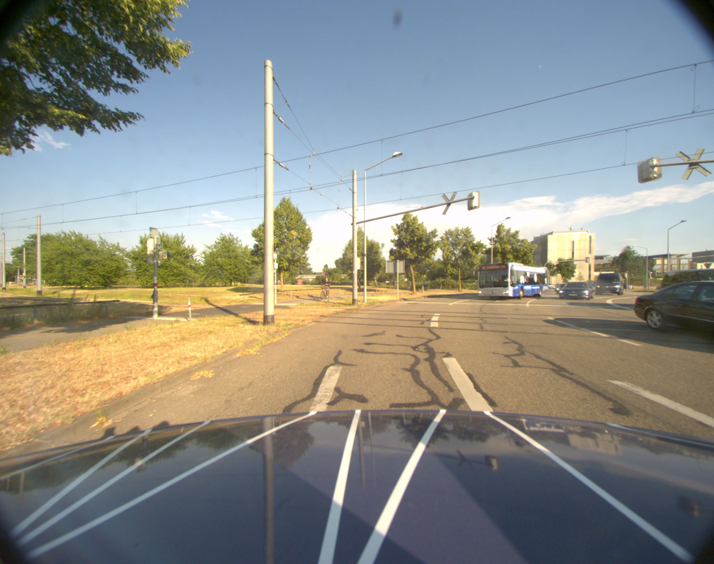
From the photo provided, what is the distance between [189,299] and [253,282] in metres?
26.0

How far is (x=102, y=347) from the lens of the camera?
246 inches

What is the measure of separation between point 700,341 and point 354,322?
32.0 ft

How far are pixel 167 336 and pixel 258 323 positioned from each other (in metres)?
3.10

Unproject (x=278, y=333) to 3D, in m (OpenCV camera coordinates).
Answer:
(-2.44, 1.47, 7.61)

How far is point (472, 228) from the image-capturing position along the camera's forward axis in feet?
110

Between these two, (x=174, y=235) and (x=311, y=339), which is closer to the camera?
(x=311, y=339)

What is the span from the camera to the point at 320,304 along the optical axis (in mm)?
17575

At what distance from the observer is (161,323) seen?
10163mm

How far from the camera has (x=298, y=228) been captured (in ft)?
81.6

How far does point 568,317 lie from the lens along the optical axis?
11.1 metres

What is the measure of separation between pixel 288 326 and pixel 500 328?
7.49m

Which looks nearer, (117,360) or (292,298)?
(117,360)

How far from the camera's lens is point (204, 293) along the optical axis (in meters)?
27.4

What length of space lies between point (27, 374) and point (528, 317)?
15037 mm

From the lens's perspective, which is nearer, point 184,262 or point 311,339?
point 311,339

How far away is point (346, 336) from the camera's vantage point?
7.76m

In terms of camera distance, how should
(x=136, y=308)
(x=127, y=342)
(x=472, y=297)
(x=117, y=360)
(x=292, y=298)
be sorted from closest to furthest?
(x=117, y=360)
(x=127, y=342)
(x=136, y=308)
(x=292, y=298)
(x=472, y=297)

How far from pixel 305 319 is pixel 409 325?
4648mm

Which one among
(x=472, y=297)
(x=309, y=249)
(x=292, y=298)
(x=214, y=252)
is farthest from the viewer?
(x=214, y=252)

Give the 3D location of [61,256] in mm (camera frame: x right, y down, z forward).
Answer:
(-41838, -4018, 35370)

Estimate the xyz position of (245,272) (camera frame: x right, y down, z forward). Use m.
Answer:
(-20.80, -2.32, 45.96)

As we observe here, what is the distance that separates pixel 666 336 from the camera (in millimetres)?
7153
